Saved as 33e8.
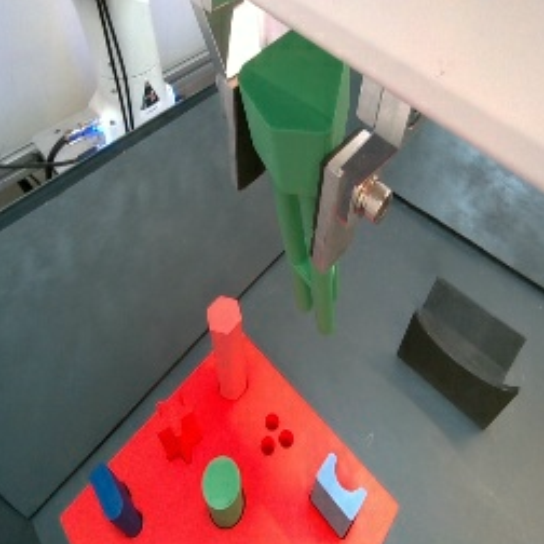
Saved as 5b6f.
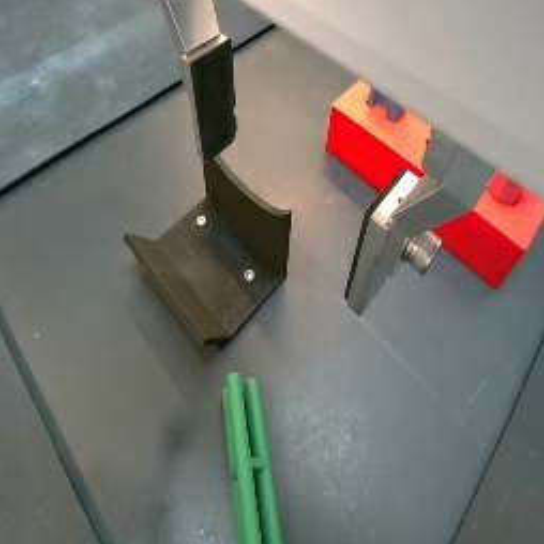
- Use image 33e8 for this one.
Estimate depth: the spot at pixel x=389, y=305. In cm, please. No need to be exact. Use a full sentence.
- The depth of the spot at pixel x=389, y=305 is 51 cm.
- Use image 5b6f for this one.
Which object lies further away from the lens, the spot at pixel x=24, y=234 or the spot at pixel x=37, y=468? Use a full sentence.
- From the camera's viewpoint, the farther of the spot at pixel x=24, y=234 and the spot at pixel x=37, y=468 is the spot at pixel x=24, y=234.
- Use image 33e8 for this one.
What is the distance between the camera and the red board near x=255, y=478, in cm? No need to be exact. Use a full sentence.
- The z-distance from the camera to the red board near x=255, y=478 is 33 cm.
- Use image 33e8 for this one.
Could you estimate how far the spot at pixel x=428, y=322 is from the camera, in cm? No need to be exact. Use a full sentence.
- Relative to the camera, the spot at pixel x=428, y=322 sits at a depth of 48 cm.
